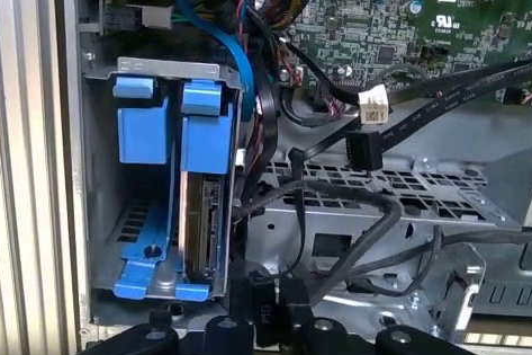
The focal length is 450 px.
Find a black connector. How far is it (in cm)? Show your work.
Position in the image: (362, 142)
Edge pixels: (363, 130), (365, 170)
Size in the image = sqrt((365 - 363)^2 + (170 - 130)^2) = 40 px
Actual size ≈ 1.4 cm
Distance from the camera = focal length * actual size / size in the image = 450 * 1.4 / 40 = 15.8 cm
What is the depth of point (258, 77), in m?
0.24
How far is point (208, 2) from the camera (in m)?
0.25
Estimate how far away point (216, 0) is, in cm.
24.9
